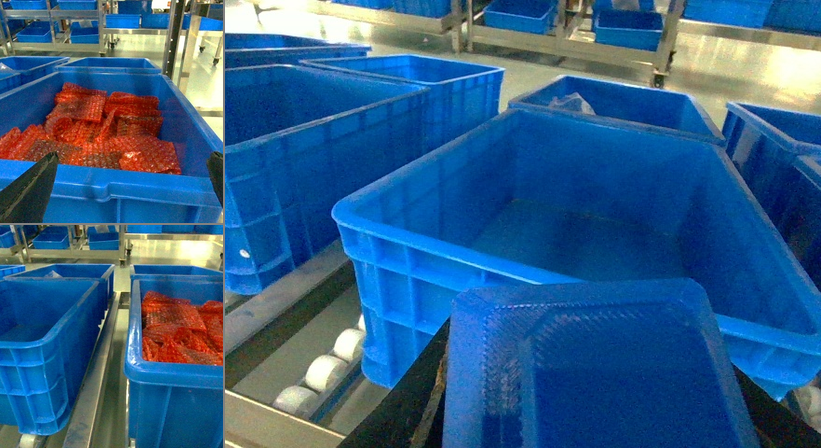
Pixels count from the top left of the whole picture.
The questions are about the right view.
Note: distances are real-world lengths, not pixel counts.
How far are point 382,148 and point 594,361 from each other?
0.564 meters

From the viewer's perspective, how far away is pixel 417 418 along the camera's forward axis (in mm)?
61

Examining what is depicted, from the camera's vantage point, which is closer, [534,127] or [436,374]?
[436,374]

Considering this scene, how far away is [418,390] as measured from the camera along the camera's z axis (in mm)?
65

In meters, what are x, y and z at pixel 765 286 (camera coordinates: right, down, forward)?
(0.175, 0.040, 0.279)

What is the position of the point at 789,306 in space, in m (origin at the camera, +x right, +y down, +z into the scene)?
(0.166, 0.047, 0.240)

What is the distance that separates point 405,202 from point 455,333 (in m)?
0.272

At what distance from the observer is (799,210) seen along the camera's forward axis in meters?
0.509

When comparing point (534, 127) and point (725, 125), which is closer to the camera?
point (534, 127)

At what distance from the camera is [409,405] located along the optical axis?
0.062 meters

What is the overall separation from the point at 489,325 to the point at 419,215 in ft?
0.985

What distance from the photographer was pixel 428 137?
2.279 ft

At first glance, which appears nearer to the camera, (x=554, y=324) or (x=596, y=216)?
(x=554, y=324)

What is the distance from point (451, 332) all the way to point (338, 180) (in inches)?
18.46

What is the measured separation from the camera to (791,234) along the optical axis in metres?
0.518

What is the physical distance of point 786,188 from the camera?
0.555m

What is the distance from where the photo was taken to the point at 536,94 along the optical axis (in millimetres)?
723
